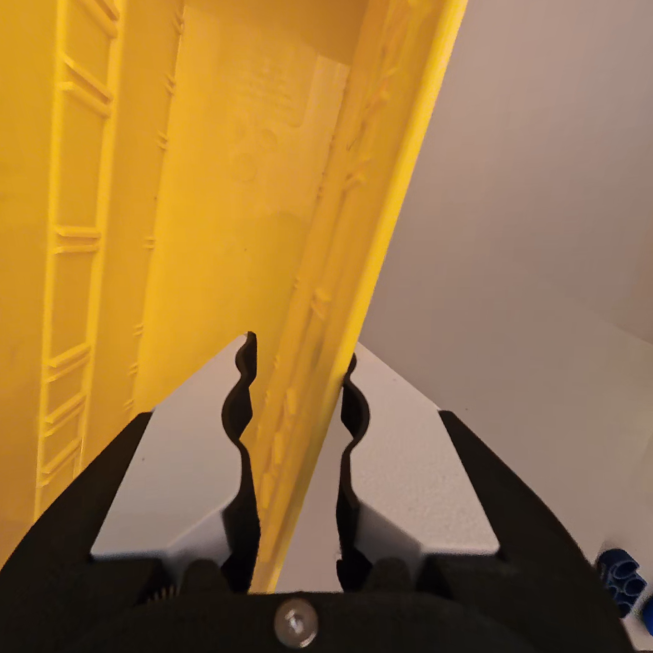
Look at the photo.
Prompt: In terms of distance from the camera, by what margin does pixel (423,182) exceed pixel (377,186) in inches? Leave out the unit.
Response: 3.7

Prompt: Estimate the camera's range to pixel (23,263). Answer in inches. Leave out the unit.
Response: 4.1

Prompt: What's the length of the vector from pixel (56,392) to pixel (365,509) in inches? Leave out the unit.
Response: 4.9

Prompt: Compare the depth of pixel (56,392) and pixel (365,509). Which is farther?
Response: pixel (56,392)

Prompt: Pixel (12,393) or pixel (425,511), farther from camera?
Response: pixel (12,393)

